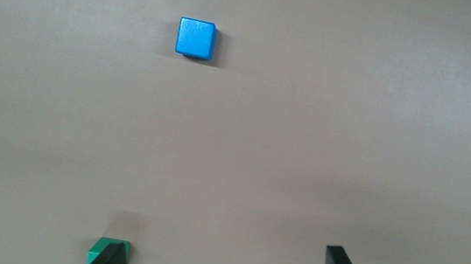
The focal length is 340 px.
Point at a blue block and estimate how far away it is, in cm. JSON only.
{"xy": [197, 38], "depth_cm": 48.7}
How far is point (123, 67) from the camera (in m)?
0.532
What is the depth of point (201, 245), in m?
0.578
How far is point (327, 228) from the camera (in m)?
0.578
